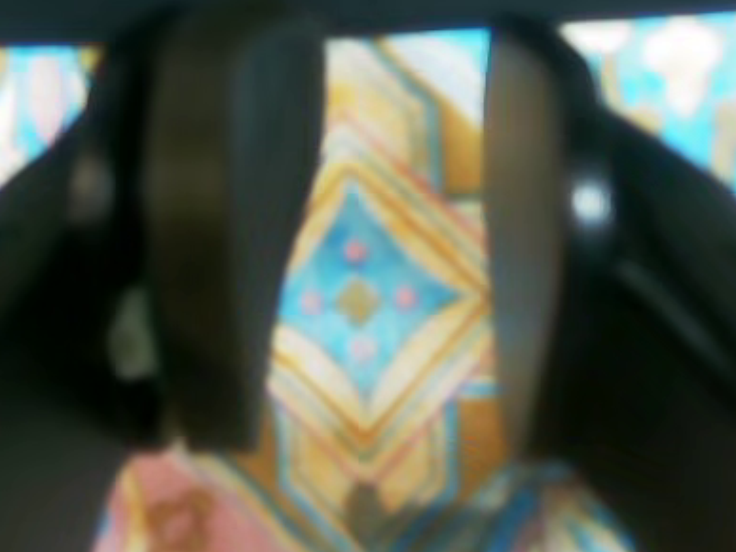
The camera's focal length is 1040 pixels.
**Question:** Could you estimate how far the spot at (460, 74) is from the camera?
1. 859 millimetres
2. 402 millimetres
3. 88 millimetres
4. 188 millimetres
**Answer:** 4

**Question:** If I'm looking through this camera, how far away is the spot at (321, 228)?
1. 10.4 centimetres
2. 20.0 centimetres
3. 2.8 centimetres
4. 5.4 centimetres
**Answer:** 2

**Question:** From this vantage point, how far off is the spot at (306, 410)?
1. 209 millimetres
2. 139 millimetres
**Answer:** 1

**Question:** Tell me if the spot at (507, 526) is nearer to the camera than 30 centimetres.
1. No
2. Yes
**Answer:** 2

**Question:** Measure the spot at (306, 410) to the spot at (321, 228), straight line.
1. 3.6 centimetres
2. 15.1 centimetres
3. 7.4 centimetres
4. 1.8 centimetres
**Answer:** 1

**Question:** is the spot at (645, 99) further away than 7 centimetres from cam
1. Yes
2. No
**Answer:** 1

